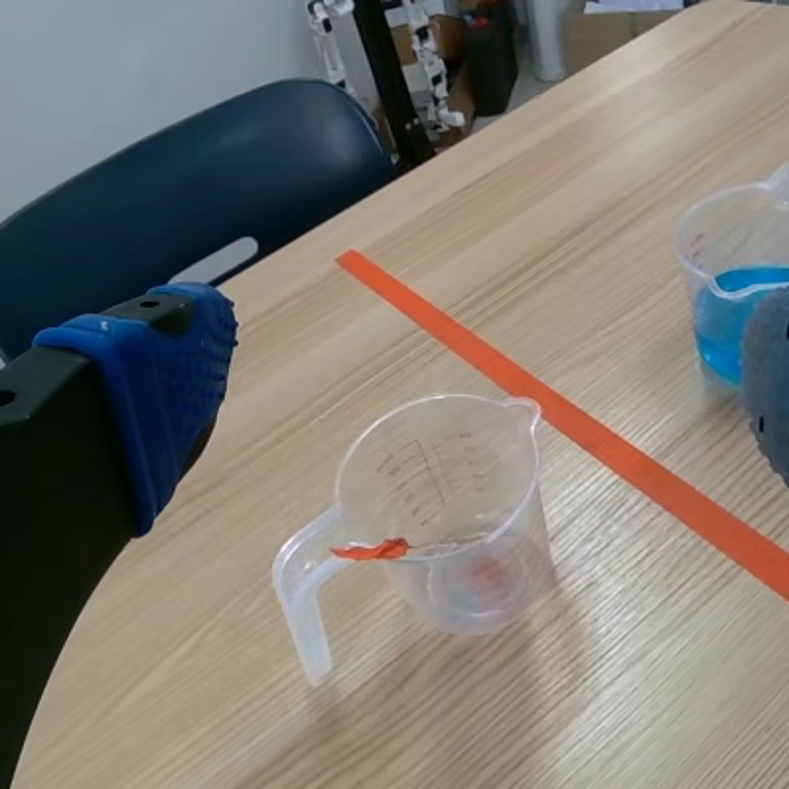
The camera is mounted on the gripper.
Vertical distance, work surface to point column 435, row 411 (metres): 0.080
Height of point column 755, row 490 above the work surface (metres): 0.000
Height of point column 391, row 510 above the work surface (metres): 0.039
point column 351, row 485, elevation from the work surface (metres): 0.079
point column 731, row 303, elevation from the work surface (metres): 0.066
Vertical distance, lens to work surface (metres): 0.342
